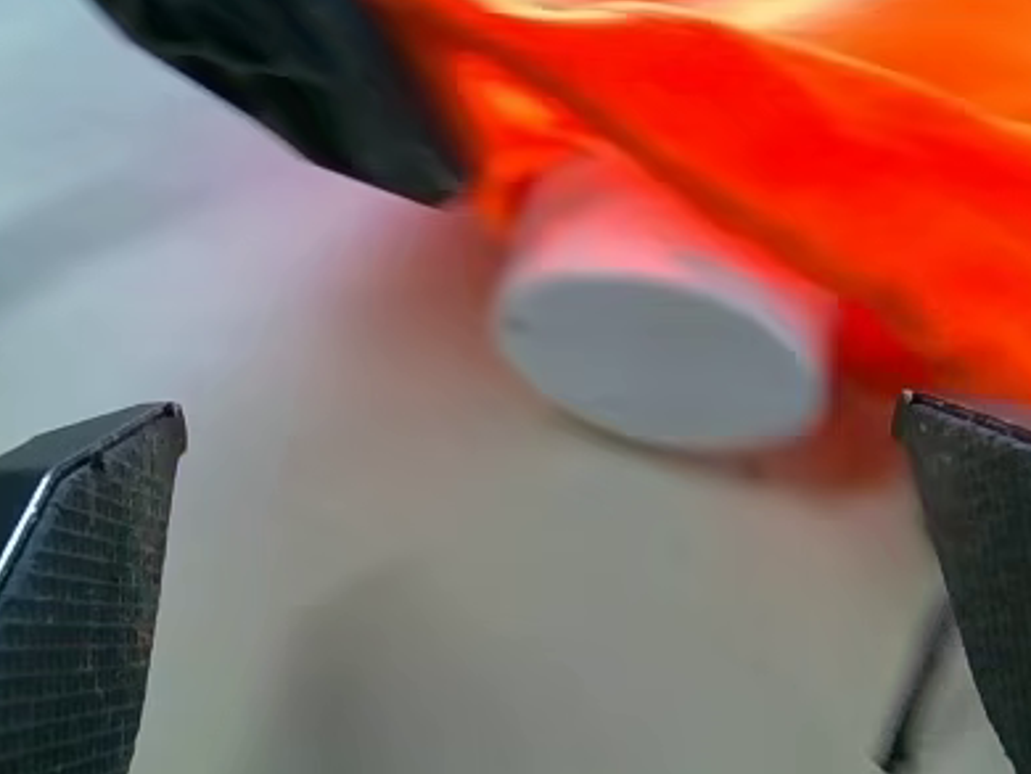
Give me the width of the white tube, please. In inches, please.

1.6 inches

